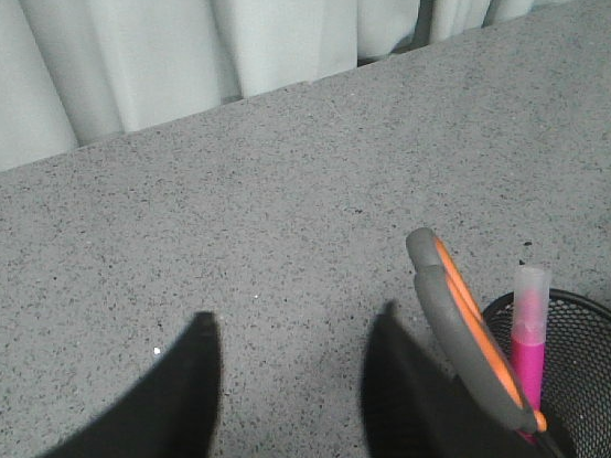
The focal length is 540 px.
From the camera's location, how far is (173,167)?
0.44m

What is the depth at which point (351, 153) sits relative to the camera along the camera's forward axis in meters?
0.47

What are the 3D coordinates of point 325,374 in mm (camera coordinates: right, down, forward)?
(12, 89, 339)

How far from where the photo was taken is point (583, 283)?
0.40 meters

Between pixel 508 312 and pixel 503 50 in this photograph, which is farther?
pixel 503 50

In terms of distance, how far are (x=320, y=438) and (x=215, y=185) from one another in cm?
20.7

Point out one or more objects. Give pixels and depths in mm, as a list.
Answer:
- bin (604, 397): 281 mm

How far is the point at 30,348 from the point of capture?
336mm

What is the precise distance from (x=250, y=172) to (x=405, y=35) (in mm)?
288

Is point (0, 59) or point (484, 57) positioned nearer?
point (0, 59)

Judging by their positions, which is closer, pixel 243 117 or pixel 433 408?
pixel 433 408

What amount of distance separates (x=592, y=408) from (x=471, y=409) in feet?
0.82

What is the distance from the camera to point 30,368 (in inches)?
12.93

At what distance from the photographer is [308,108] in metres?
0.50

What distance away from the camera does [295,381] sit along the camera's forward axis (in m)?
0.34

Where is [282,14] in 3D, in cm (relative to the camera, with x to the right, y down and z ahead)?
(-1.9, -18.3, 45.6)

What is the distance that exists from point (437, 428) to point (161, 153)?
0.41 meters

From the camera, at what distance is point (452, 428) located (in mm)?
75
